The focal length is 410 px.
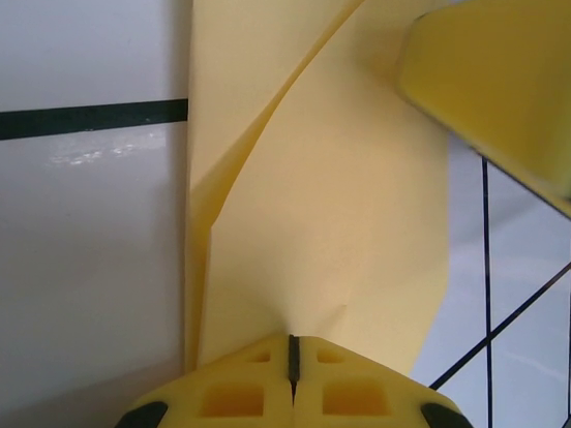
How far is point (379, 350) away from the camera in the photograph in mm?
121

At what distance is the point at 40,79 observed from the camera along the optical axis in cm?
6.1

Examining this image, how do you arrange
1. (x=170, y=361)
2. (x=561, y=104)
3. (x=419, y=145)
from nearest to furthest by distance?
(x=561, y=104) < (x=170, y=361) < (x=419, y=145)

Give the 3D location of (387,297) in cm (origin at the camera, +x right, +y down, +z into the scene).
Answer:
(3.0, 2.4, 12.0)

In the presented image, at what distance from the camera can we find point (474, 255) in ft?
0.501

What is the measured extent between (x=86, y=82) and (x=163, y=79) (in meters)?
0.013

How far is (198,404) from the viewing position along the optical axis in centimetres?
6.6

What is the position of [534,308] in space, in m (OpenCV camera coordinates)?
(0.121, 0.046, 0.197)

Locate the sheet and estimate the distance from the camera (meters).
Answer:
[321, 216], 0.099 meters

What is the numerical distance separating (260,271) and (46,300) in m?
0.041

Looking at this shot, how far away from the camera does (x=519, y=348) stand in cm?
19.0

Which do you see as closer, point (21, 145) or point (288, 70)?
point (21, 145)

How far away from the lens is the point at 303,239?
0.317 feet

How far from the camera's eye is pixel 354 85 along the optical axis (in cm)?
10.2

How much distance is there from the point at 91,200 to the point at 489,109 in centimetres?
6.8

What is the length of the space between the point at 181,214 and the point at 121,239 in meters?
0.012

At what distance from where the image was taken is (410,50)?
0.276ft

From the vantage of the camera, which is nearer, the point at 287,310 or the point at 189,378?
the point at 189,378
